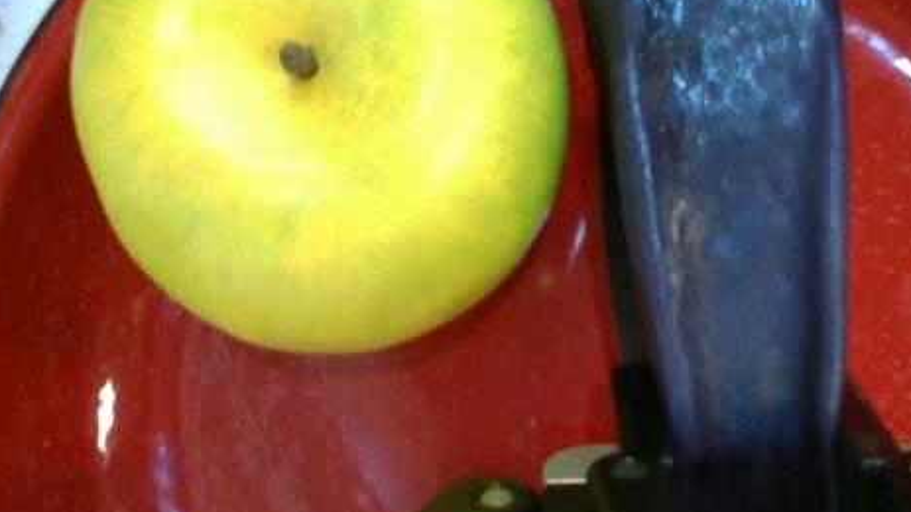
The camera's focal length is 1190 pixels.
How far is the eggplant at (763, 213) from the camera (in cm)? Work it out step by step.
Actual size ≈ 3.0 cm
Endpoints: (619, 230), (844, 205)
Size in pixels = sqrt((844 - 619)^2 + (230 - 205)^2) = 226 px
Depth = focal length * actual size / size in pixels = 1190 * 3.0 / 226 = 15.8 cm
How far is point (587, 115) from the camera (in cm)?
24.1
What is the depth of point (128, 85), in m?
0.177
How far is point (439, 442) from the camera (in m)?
0.237
